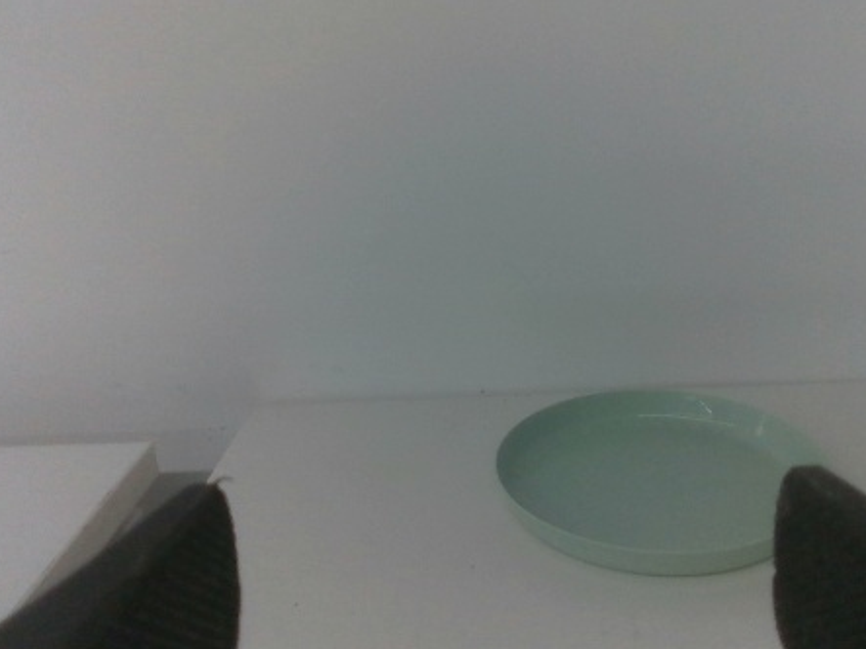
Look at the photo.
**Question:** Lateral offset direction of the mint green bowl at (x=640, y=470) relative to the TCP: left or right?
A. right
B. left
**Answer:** A

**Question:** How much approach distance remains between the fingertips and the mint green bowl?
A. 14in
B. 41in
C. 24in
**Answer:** A

